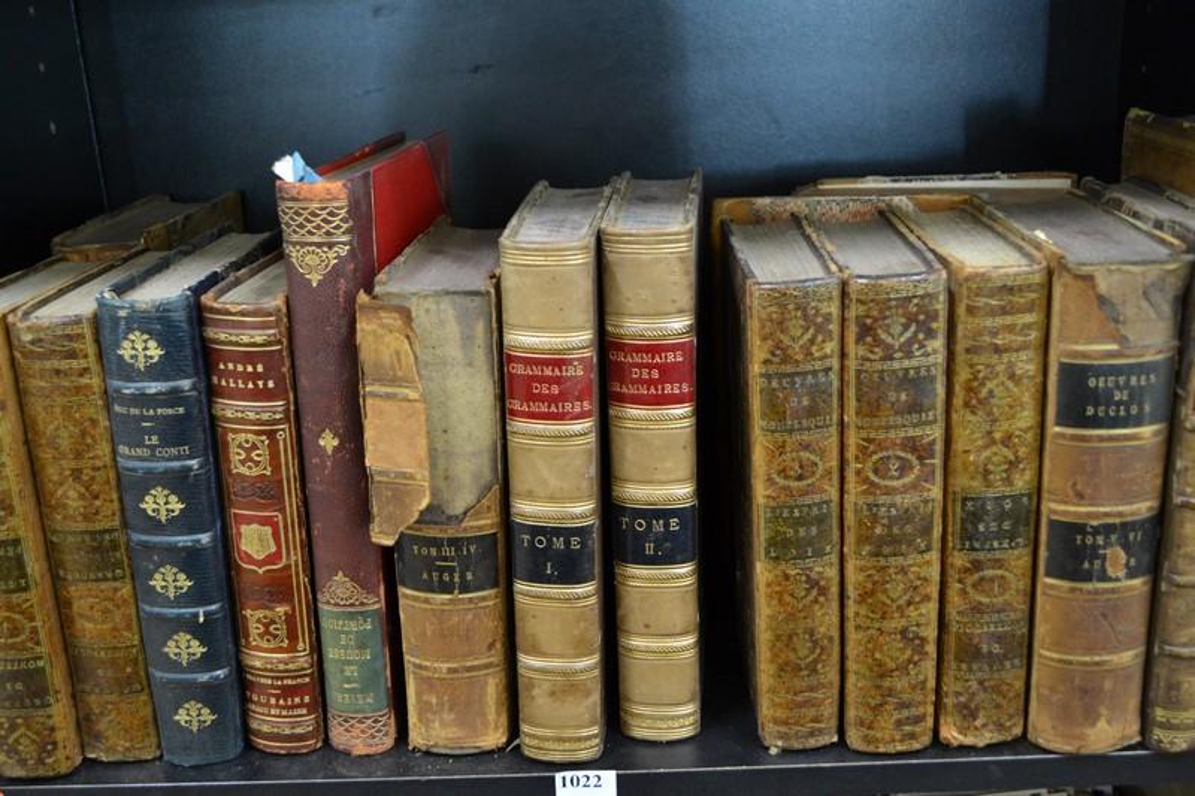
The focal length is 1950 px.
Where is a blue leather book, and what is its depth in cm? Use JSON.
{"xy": [178, 490], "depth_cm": 75.3}
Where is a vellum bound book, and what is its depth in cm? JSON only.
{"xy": [553, 469], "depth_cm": 74.0}
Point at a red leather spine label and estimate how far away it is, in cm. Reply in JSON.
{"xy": [548, 387], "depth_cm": 72.9}
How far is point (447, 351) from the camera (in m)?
0.733
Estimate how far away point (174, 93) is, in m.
0.939
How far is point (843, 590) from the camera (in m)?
0.762
